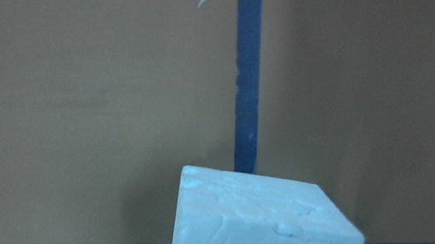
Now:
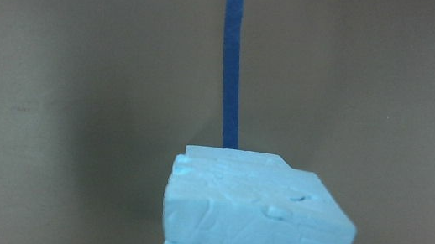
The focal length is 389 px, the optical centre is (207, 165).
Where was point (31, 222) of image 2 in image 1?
out of view
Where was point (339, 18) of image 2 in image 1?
out of view
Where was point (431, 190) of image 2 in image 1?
out of view
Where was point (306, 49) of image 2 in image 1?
out of view
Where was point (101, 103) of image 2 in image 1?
out of view
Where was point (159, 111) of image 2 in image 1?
out of view
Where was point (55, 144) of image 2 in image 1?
out of view
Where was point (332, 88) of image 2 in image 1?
out of view
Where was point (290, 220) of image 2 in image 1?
moved
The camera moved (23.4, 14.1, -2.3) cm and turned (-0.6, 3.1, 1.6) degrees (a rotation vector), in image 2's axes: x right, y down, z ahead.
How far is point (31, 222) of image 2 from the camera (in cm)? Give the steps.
In image 1: out of view, so can't triangulate
Estimated depth ≈ 25.8 cm
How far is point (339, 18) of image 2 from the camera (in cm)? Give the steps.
In image 1: out of view, so can't triangulate
Estimated depth ≈ 23.7 cm
